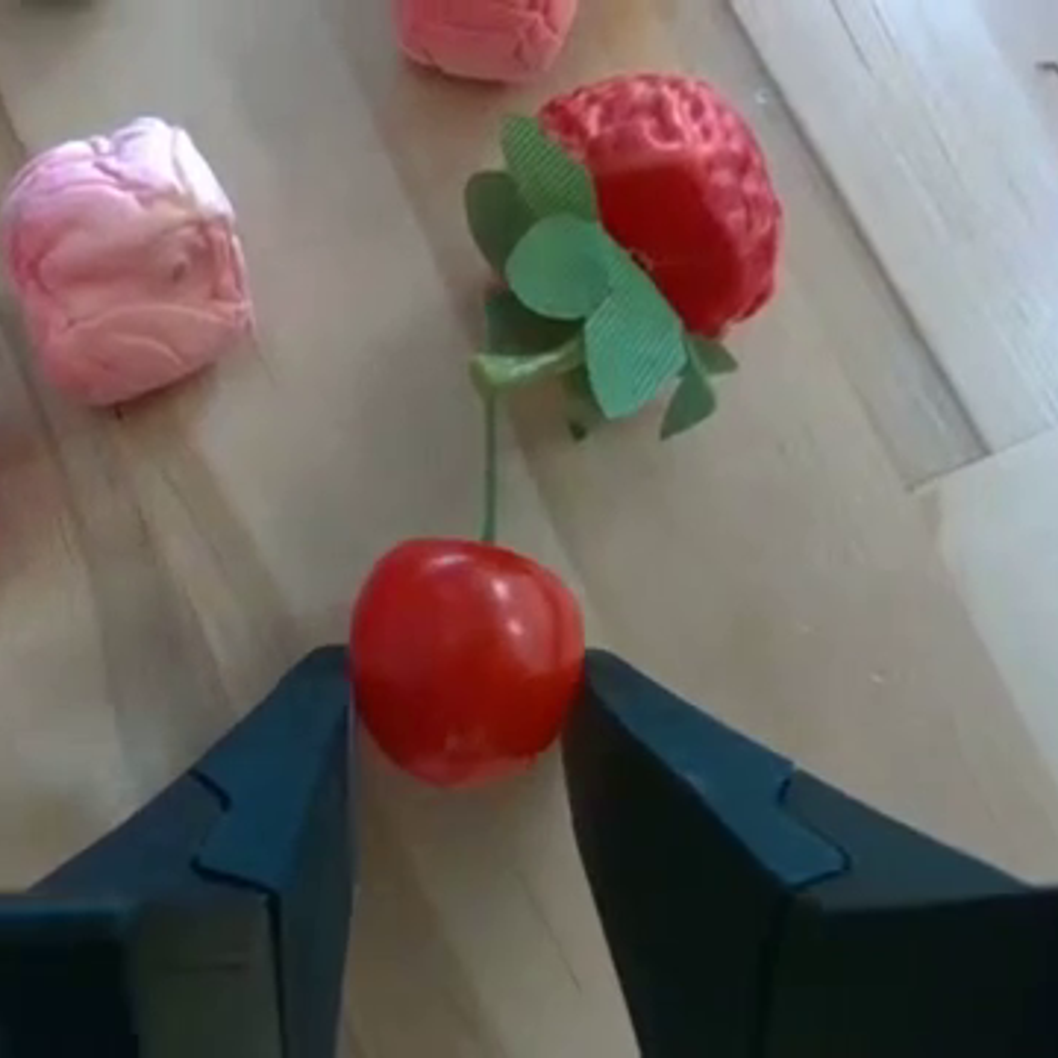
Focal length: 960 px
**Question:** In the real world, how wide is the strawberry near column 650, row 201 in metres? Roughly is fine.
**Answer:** approximately 0.02 m

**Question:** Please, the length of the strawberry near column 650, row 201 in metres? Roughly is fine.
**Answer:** approximately 0.03 m

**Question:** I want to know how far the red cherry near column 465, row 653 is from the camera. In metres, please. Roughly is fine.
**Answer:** approximately 0.09 m

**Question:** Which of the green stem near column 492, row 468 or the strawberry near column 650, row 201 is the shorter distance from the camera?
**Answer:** the strawberry

